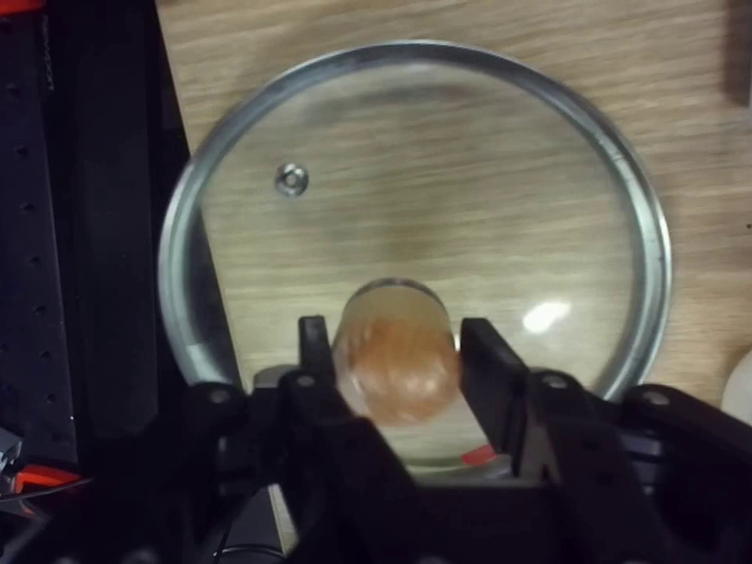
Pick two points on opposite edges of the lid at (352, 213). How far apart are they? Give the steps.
Actual span ~ 17.5 cm
Edge pixels: (170, 208), (664, 224)
Apparent span = sqrt((664 - 170)**2 + (224 - 208)**2) = 494 px
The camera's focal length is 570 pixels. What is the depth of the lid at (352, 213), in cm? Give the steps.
Depth = focal length * actual span / apparent span = 570 * 17.5 / 494 = 20.2 cm
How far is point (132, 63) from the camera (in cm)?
24.1
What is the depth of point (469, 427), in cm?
23.6
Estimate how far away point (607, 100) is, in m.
0.19
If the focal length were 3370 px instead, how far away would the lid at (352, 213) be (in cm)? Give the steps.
Depth = focal length * actual span / apparent span = 3370 * 17.5 / 494 = 119.4 cm
